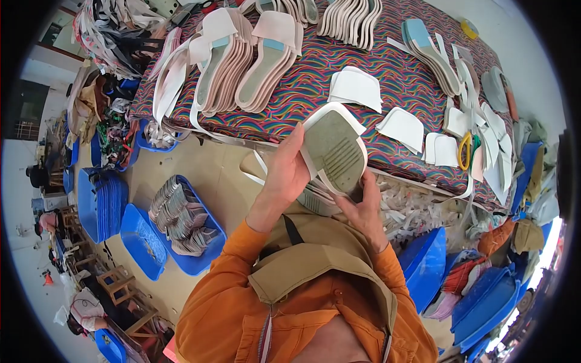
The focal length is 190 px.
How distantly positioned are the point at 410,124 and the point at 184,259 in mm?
1494

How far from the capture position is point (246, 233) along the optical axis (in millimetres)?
337

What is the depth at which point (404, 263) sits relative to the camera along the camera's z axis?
0.778 m

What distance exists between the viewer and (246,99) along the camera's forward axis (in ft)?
1.167

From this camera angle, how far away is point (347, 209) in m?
0.312

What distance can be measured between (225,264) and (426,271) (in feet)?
4.626

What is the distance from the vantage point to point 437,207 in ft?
3.255

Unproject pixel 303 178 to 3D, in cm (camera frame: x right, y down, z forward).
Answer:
(2.3, -0.1, 29.4)

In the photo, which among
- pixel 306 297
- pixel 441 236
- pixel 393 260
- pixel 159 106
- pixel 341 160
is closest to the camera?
pixel 306 297

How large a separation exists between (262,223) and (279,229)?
0.401 ft

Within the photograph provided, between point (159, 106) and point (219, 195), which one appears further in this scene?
point (219, 195)

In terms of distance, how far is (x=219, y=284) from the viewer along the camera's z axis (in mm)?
245

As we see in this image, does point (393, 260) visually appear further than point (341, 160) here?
Yes

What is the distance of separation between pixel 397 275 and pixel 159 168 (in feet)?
5.347

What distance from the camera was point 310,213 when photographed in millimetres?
499

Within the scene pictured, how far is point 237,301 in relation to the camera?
18.5 cm

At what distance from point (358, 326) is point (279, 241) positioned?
0.882ft

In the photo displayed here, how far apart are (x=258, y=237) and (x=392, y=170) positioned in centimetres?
36.5

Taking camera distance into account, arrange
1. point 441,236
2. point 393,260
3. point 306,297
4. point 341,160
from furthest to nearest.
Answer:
point 441,236, point 393,260, point 341,160, point 306,297

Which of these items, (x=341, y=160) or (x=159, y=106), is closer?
(x=341, y=160)

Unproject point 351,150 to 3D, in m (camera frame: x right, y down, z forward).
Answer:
(0.090, -0.041, 0.257)

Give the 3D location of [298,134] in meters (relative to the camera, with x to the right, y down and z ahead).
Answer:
(0.014, -0.062, 0.256)

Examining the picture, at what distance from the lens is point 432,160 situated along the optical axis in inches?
13.88
